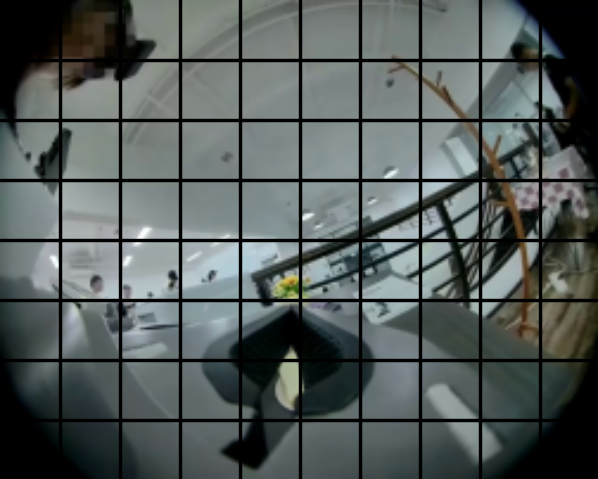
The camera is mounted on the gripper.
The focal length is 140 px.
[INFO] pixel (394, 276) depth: 1.7 feet
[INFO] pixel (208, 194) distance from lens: 9.0 feet
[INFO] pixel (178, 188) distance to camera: 6.8 feet
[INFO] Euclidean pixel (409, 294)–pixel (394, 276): 0.7 feet
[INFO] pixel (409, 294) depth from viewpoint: 1.1 feet
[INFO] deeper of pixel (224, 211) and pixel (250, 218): pixel (250, 218)
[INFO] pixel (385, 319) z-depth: 1.0 feet
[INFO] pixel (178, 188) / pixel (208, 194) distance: 2.4 feet
